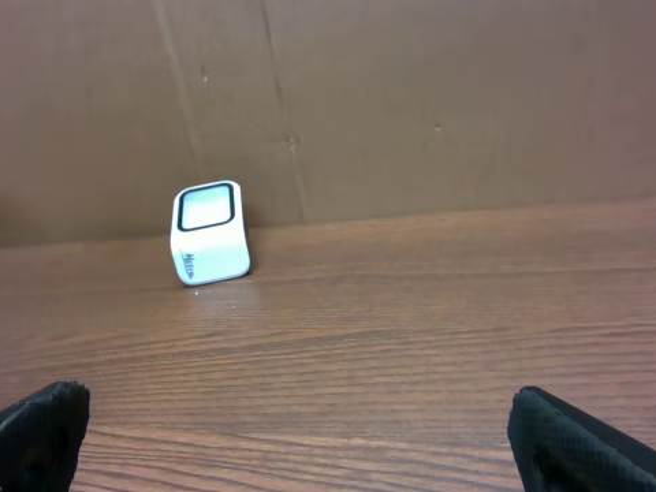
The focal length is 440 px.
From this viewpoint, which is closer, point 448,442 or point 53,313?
point 448,442

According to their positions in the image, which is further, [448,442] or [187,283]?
[187,283]

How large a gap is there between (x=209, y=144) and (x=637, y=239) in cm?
53.5

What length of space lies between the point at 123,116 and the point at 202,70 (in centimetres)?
14.8

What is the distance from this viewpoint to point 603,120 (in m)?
0.54

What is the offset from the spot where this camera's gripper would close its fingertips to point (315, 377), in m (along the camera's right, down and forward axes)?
(-0.005, 0.074, 0.271)

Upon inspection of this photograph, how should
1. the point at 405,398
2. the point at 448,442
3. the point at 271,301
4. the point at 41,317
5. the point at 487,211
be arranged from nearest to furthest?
the point at 448,442 < the point at 405,398 < the point at 271,301 < the point at 41,317 < the point at 487,211

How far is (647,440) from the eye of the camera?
27.9 cm

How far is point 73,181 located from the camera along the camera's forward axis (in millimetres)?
697

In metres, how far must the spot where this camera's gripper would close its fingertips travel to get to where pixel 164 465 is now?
0.27

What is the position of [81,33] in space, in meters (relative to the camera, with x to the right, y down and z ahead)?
(-0.340, -0.293, 0.584)

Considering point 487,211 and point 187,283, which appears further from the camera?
point 487,211

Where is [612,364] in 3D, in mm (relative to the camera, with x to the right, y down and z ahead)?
(208, 87, 337)

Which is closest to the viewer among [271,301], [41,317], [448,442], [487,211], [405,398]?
[448,442]

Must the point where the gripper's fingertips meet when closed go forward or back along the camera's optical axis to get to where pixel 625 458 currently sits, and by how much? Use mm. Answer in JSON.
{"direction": "back", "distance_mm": 28}

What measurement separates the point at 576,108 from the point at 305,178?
13.55 inches

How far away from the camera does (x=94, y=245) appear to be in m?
0.72

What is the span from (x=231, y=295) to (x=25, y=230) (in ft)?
1.69

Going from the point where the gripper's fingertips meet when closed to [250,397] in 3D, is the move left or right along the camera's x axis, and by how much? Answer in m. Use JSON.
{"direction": "left", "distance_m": 0.056}

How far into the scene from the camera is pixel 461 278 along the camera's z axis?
468 millimetres

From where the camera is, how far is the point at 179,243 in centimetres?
51.4

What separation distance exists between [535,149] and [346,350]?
0.37 metres

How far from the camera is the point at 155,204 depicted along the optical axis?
69.0 centimetres

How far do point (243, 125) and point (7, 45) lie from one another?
37.0 centimetres

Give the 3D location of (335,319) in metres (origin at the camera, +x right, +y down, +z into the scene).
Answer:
(0.007, 0.071, 0.434)

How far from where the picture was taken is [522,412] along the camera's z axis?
3.66 inches

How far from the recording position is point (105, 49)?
589mm
